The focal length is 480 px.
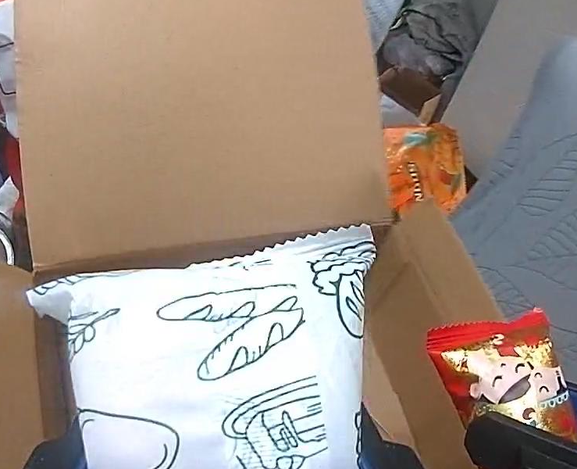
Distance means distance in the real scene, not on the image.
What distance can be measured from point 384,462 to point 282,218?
212 mm

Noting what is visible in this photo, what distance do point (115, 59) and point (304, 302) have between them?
208 millimetres

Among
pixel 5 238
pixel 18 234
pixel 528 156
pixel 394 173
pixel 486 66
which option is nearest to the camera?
pixel 5 238

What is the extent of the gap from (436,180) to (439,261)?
114.6 centimetres

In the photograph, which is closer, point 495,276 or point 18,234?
point 18,234

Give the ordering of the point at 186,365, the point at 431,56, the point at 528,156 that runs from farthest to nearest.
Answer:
1. the point at 431,56
2. the point at 528,156
3. the point at 186,365

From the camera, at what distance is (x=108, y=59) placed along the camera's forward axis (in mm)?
243

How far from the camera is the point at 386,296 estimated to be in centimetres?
34.0

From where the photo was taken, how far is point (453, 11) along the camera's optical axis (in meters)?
1.65

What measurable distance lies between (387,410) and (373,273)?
0.330 feet

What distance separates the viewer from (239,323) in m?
0.10

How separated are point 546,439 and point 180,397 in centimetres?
10.2

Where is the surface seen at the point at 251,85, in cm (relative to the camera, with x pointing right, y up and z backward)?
(-2.0, 8.9, -27.6)

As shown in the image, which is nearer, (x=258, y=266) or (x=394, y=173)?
(x=258, y=266)

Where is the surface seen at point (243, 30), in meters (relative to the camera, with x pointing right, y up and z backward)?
(-0.024, 0.124, -0.272)

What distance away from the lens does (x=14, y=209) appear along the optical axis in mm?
316

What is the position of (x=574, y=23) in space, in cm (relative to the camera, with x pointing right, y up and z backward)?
(87.8, 63.8, -115.8)

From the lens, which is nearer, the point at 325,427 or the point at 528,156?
the point at 325,427

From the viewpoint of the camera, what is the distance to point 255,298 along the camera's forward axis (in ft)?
0.33

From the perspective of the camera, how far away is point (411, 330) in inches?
12.38

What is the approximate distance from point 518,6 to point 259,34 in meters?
1.42

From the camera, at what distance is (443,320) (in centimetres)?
28.4

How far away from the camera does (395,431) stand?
0.32 meters
